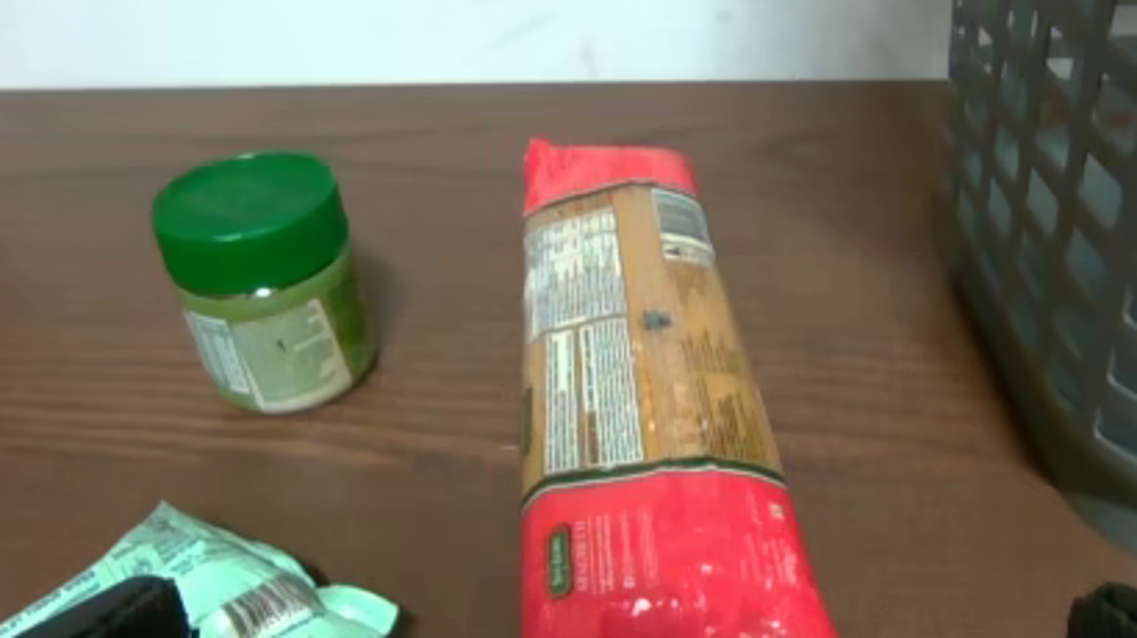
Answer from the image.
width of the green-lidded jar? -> Around 6.0 centimeters
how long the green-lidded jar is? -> Around 9.8 centimeters
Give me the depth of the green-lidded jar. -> Around 31.6 centimeters
